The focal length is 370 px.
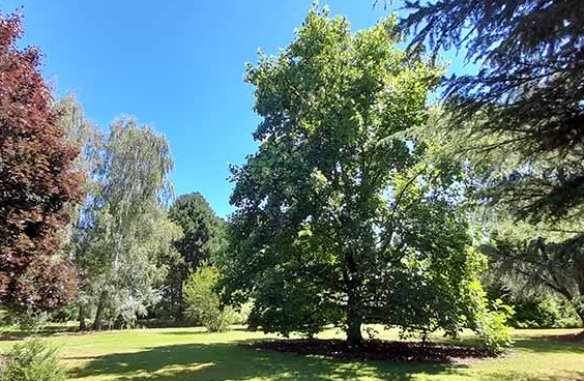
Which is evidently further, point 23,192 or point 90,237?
point 90,237

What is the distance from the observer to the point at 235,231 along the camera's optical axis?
41.6 ft

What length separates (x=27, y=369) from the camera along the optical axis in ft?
14.8

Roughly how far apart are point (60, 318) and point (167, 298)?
9.58 metres

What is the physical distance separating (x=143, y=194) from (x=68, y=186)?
16.3 metres

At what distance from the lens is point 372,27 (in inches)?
515

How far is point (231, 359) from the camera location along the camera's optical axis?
33.8ft

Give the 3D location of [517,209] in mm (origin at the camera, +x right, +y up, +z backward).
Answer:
(3735, -318, -6098)

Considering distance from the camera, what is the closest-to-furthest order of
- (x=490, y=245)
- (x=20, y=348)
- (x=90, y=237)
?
1. (x=20, y=348)
2. (x=490, y=245)
3. (x=90, y=237)

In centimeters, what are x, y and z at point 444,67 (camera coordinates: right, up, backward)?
(550, 441, -1331)

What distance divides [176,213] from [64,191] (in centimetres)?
3338

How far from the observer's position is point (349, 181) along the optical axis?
1267cm

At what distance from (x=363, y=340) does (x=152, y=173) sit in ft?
57.3

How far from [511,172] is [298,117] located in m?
7.51

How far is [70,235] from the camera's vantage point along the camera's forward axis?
20548 millimetres

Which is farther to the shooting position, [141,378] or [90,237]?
[90,237]

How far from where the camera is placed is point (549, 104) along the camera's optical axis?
5.14 meters

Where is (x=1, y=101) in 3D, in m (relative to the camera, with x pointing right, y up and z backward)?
(-5.79, 1.76, -7.44)

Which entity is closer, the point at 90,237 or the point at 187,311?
the point at 90,237

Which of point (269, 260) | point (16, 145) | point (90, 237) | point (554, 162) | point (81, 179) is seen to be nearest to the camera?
point (554, 162)

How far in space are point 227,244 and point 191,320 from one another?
21442 mm

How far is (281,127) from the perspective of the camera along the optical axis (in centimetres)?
1326

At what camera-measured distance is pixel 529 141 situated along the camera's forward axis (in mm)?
5689
